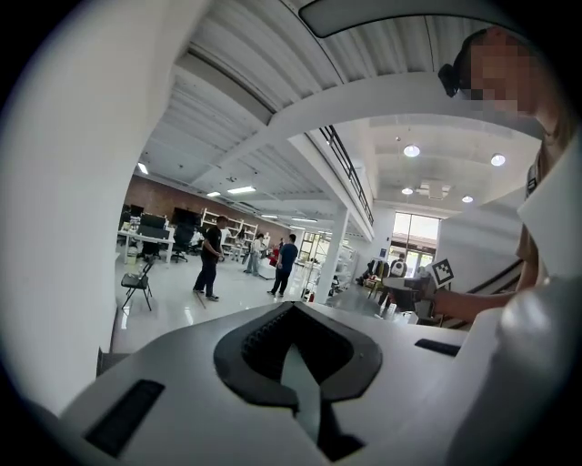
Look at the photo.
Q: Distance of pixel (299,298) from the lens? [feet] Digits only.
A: 12.6
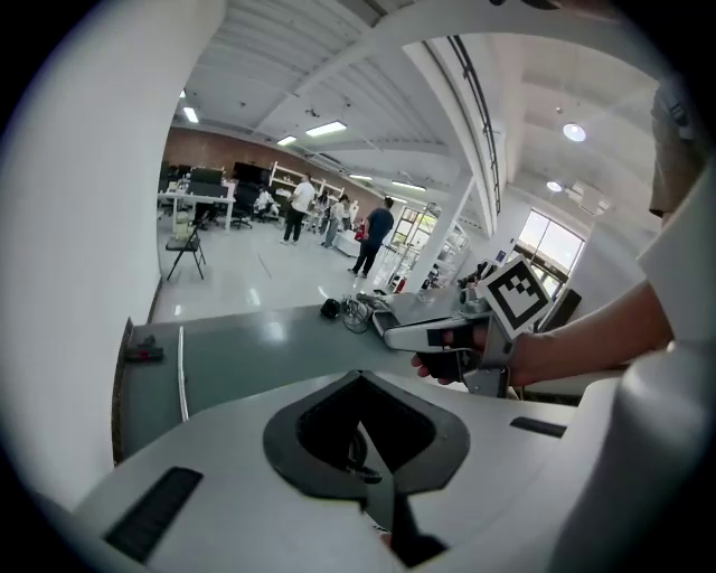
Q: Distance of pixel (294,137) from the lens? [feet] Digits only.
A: 10.7
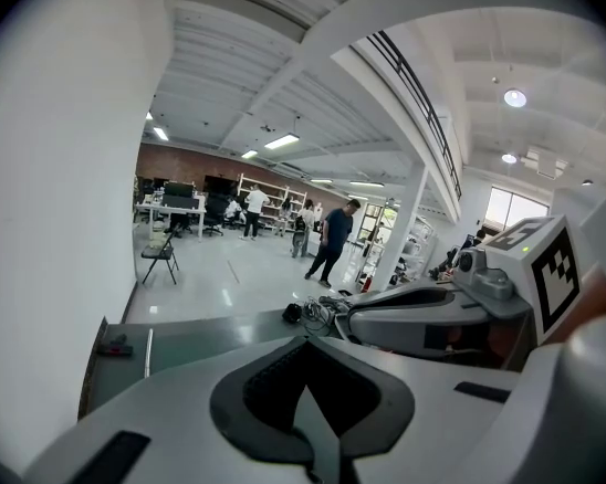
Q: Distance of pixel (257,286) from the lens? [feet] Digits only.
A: 8.4
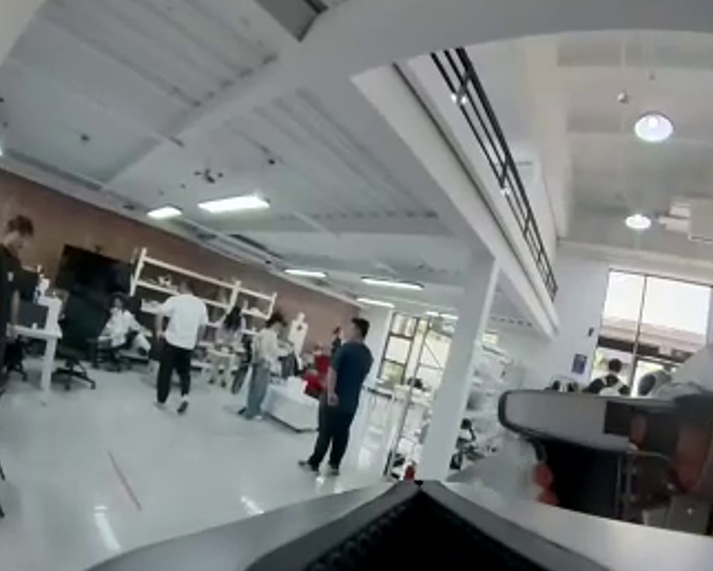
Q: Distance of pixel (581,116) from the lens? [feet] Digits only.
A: 14.5
